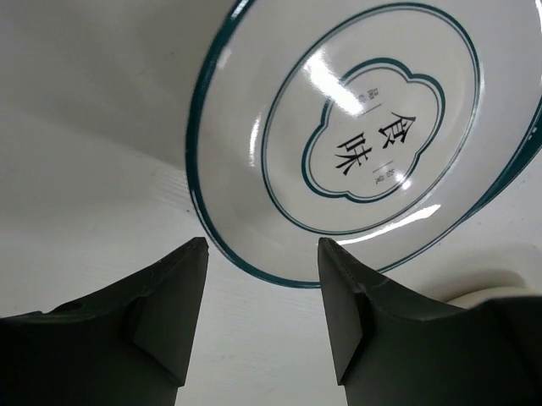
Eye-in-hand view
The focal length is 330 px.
depth reading for the glossy white plate located at (356, 135) ... 162 mm
estimated depth of the spot at pixel (224, 83) ... 126 mm
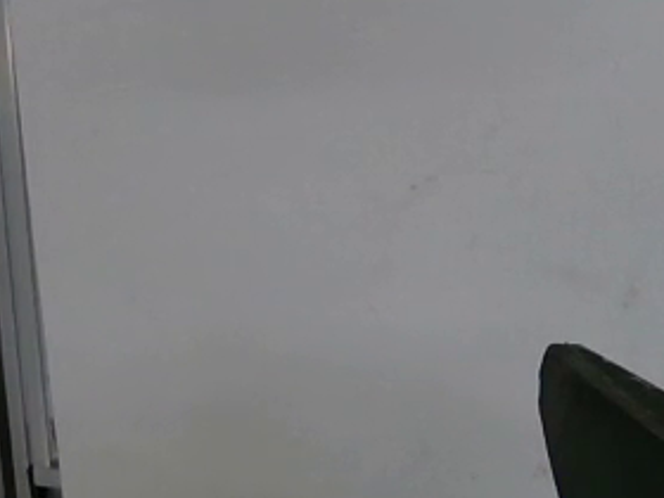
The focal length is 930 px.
depth reading for the spot at pixel (470, 349) ... 389 mm
estimated depth of the metal rail located at (3, 273) ... 521 mm
